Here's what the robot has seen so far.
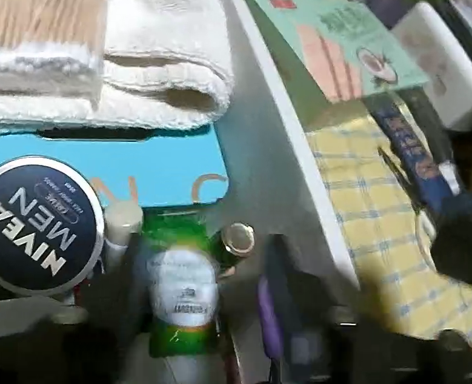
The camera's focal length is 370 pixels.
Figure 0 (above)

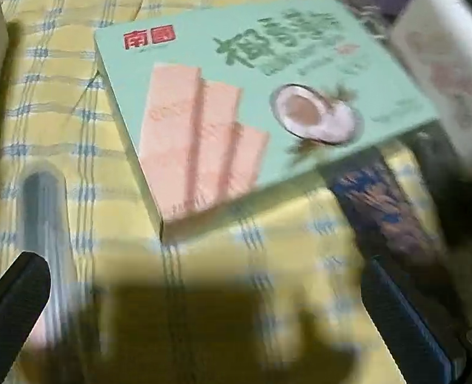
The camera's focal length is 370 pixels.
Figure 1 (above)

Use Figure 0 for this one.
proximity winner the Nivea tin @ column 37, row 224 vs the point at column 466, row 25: The Nivea tin @ column 37, row 224.
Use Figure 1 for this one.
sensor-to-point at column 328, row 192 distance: 23.9 cm.
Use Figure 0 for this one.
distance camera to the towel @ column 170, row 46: 17.7 cm.
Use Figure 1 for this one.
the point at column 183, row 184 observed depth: 17.1 cm.
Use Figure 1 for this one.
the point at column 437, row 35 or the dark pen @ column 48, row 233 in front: The dark pen @ column 48, row 233.
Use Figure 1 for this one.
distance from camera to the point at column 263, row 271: 20.7 cm.
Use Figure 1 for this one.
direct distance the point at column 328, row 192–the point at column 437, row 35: 16.5 cm.
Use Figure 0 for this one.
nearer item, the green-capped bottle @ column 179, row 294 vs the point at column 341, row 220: The green-capped bottle @ column 179, row 294.
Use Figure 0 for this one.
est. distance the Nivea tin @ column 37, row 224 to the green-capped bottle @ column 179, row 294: 6.2 cm.
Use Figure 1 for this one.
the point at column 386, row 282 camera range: 9.5 cm.
